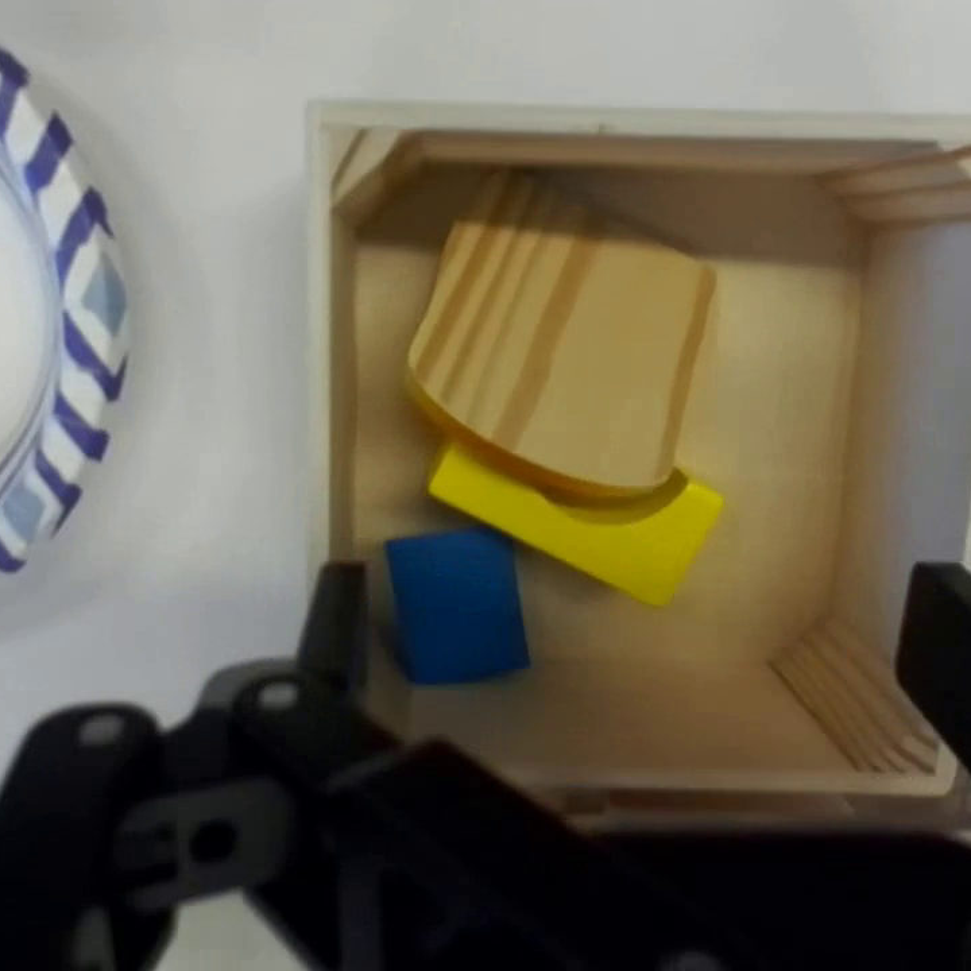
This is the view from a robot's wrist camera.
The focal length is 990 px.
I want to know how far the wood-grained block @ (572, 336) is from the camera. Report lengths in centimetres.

21.2 centimetres.

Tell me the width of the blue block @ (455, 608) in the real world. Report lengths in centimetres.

3.0 centimetres.

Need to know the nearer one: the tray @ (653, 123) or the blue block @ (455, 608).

The tray.

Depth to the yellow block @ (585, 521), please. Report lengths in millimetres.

217 millimetres.

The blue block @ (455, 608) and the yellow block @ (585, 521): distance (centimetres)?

3.9 centimetres.

